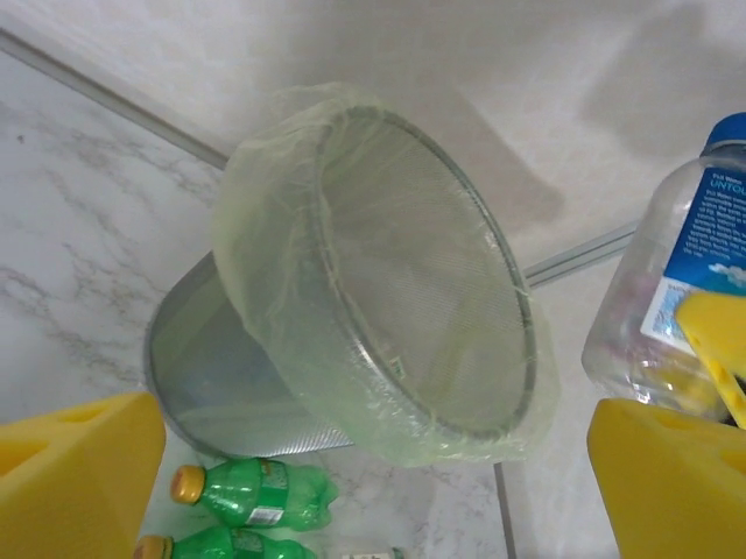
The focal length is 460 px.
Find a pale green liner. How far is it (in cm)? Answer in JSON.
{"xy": [291, 303], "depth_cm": 25.2}
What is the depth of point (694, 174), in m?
0.214
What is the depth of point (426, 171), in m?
0.428
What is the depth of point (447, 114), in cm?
58.2
